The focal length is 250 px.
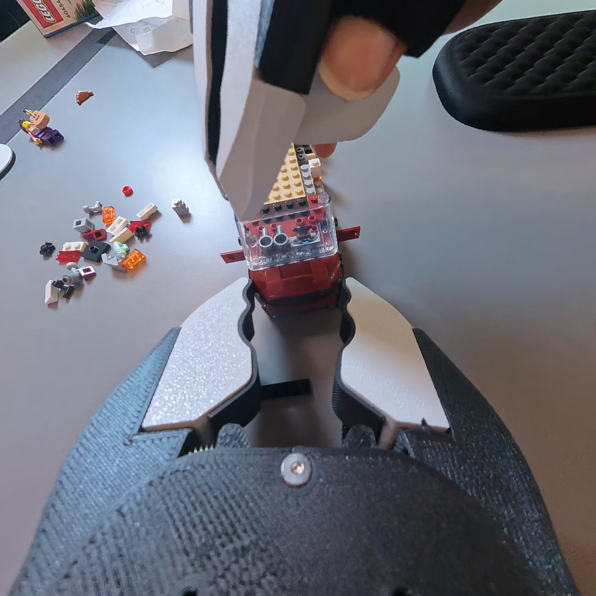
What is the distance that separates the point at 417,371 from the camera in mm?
76

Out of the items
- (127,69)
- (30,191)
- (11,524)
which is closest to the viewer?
(11,524)

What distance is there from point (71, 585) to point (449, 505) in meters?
0.061

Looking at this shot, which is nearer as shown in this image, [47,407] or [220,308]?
[220,308]

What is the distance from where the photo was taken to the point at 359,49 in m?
0.063

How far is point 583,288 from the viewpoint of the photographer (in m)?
0.148

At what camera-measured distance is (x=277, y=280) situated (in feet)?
0.421

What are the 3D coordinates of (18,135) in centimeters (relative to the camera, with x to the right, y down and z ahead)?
(-30.4, -17.7, 27.2)

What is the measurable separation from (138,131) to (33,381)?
0.242 meters

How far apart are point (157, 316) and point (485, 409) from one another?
18.0 centimetres

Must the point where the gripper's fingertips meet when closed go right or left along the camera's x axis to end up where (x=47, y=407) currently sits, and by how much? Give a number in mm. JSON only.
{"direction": "left", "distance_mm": 153}

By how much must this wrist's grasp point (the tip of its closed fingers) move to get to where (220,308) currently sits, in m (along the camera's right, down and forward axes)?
(-0.031, 0.013, -0.042)

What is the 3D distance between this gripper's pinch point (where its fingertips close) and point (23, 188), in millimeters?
290

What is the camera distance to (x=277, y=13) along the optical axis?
5.1 centimetres

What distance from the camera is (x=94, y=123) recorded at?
26.7cm

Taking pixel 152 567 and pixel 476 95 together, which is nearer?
pixel 152 567

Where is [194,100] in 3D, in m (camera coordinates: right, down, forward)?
(-0.110, -0.210, 0.265)

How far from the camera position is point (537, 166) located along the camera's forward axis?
7.33 inches

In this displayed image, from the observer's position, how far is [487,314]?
14.9 centimetres

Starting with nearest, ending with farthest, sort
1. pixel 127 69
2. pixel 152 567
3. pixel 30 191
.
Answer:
pixel 152 567
pixel 30 191
pixel 127 69

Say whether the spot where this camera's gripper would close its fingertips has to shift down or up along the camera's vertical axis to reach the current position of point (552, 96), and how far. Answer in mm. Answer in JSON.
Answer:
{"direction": "up", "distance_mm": 140}

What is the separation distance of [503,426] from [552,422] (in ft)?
0.337

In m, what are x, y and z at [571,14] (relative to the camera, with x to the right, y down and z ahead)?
(0.241, -0.250, 0.221)

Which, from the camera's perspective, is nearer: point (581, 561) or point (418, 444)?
point (418, 444)

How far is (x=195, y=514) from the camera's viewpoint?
0.044m

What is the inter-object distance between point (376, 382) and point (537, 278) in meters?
0.153

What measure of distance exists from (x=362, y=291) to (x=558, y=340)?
121mm
